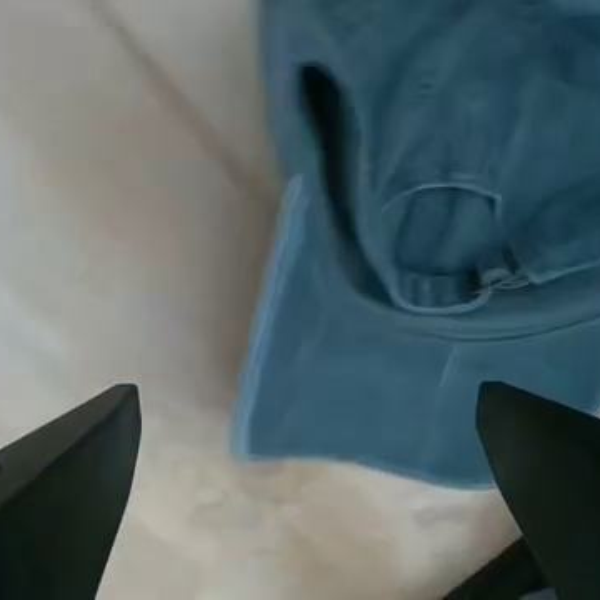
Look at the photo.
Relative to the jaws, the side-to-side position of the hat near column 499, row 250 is 4 in to the right.
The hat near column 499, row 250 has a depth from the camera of 9 in.
